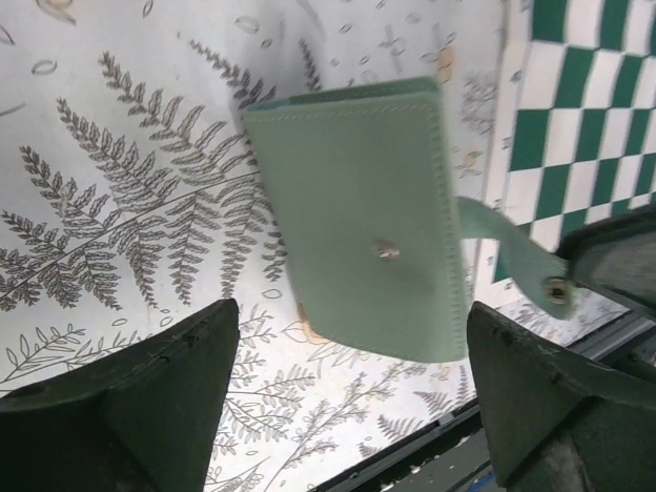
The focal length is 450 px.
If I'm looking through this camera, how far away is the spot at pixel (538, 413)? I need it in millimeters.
It's roughly 85 mm from the lens.
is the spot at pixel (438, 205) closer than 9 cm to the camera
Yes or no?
No.
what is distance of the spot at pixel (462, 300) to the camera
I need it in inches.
6.2 in, roughly.
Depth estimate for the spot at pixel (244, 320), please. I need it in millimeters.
It's about 201 mm away.
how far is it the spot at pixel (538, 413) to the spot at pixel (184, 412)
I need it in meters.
Straight line: 0.076 m.
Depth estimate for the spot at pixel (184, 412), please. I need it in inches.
That's 4.1 in.
